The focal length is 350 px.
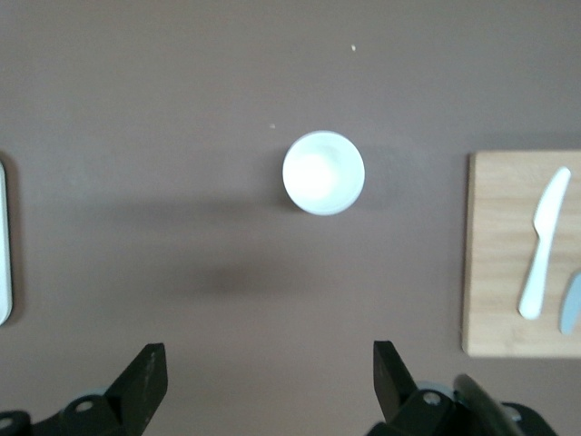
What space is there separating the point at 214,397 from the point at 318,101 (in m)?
0.38

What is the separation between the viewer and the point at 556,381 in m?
0.42

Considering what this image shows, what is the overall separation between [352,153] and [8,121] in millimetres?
402

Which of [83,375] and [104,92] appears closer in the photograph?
[104,92]

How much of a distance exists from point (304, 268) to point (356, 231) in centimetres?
7.5

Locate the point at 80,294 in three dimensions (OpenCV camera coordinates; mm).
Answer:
(-260, 92, 426)

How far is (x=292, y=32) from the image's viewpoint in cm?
39.6

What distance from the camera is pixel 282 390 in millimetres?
430

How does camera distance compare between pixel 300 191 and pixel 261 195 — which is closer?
pixel 300 191

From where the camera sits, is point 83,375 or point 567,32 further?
point 83,375

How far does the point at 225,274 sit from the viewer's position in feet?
1.38

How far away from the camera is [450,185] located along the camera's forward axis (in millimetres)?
406

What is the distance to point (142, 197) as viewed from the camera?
41.4cm

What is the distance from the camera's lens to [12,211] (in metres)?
0.42

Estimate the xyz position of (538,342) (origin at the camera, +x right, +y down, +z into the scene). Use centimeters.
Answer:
(28.9, 14.5, 40.8)

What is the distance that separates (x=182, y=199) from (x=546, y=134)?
42.7cm

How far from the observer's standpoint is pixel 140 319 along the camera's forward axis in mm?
427

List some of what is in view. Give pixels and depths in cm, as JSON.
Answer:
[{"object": "white knife", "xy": [542, 242], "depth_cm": 39.6}]
